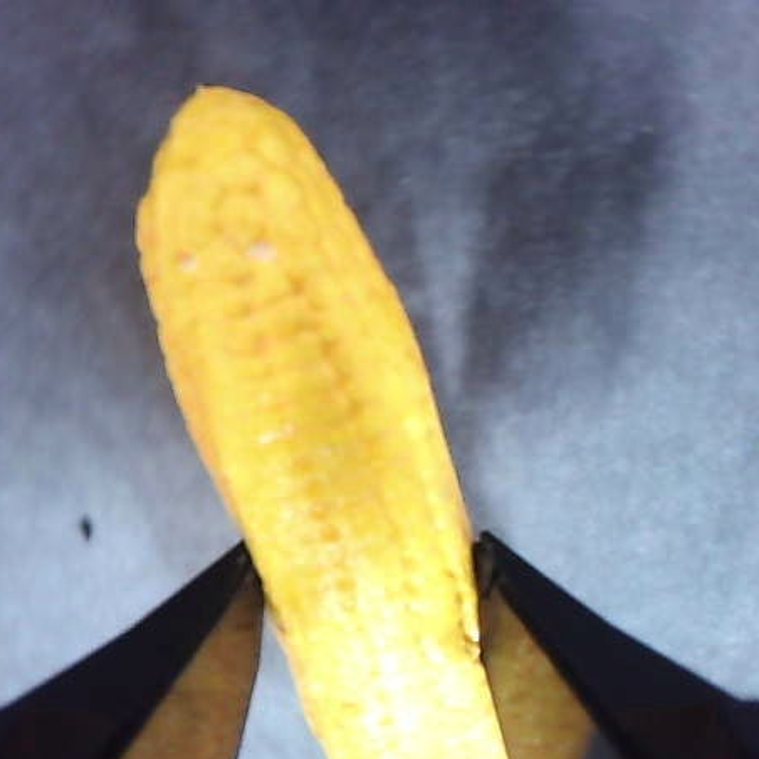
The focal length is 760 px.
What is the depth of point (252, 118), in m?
0.101
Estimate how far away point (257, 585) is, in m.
0.118
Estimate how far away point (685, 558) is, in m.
0.175
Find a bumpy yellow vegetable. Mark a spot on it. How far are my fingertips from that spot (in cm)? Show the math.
Where the fingertips would meet: pixel (376, 587), depth ≈ 12.3 cm
Bumpy yellow vegetable: pixel (296, 368), depth ≈ 10.3 cm
Ahead = object depth - fingertip depth = 10.3 - 12.3 = -2.0 cm
Right of the fingertips ≈ -1.1 cm
Down from the fingertips ≈ -3.4 cm
Distance = √(ahead² + right² + down²) = √((-2.0)² + (-1.1)² + (-3.4)²) = 4.1 cm
